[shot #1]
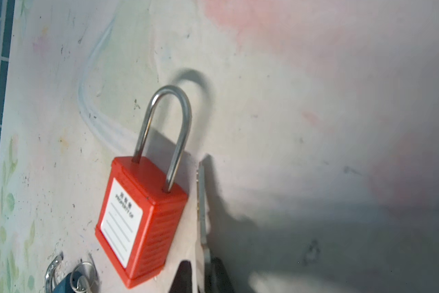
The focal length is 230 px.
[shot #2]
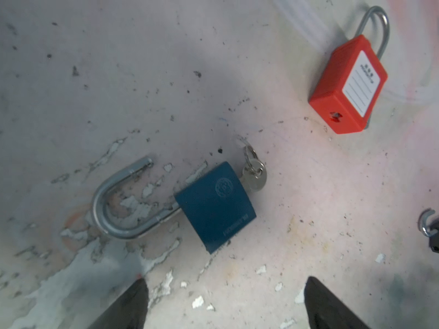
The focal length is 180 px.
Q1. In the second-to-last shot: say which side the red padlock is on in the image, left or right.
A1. Left

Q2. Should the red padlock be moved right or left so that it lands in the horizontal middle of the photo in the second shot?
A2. Left

